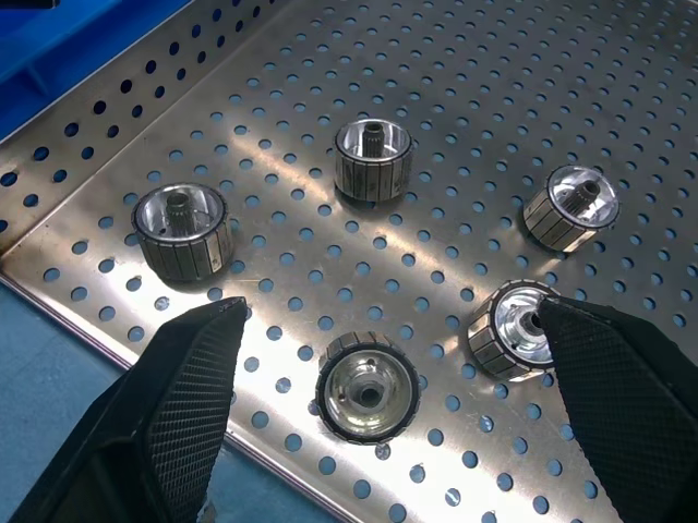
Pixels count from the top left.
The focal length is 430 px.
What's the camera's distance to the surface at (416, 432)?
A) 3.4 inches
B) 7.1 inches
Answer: B) 7.1 inches
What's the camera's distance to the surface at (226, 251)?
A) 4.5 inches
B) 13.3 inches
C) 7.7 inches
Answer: C) 7.7 inches
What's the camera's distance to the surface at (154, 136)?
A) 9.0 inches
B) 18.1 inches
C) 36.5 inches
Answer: A) 9.0 inches
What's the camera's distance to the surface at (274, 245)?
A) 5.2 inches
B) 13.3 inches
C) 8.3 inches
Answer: C) 8.3 inches
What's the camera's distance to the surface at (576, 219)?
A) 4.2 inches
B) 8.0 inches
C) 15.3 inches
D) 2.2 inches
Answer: B) 8.0 inches
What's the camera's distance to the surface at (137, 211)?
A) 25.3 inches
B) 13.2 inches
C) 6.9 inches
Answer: C) 6.9 inches
